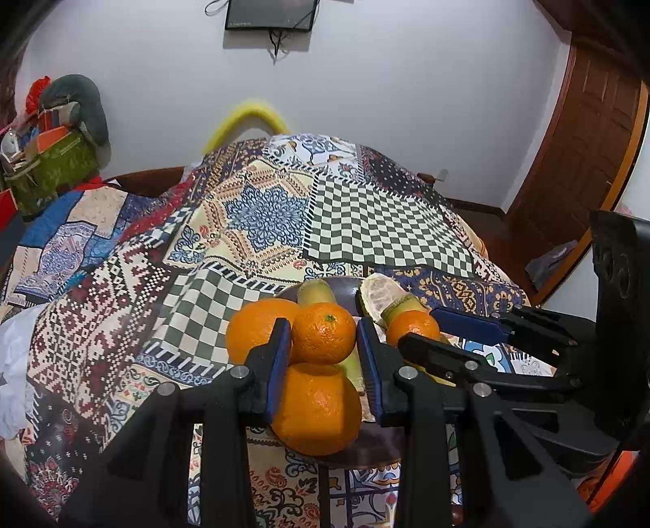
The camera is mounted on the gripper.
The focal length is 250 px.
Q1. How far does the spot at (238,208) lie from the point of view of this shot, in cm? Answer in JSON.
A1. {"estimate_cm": 33.7}

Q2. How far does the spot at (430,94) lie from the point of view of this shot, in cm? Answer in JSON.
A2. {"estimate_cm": 110.5}

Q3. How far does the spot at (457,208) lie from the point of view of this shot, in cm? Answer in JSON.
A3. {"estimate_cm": 178.0}

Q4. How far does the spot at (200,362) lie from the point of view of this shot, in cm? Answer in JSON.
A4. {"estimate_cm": 17.6}

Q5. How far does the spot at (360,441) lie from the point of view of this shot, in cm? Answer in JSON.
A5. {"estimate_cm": 14.9}

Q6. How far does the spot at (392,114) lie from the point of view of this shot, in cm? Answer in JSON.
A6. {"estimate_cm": 119.6}

